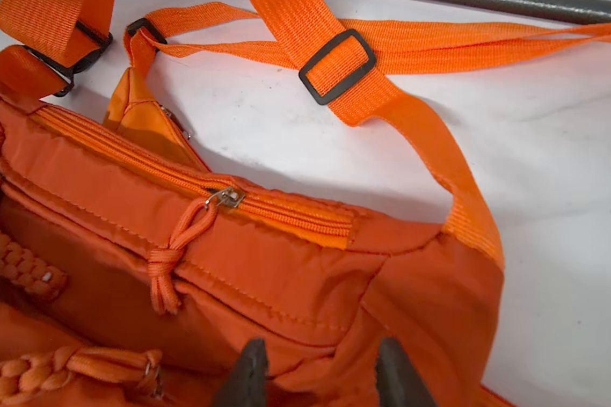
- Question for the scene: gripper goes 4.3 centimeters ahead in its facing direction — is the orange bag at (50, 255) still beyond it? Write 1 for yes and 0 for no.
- 1
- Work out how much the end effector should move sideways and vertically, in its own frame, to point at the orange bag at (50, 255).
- Shift 14.2 centimeters to the left and 4.0 centimeters down.
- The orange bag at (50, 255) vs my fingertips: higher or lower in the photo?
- The orange bag at (50, 255) is higher in the photo.
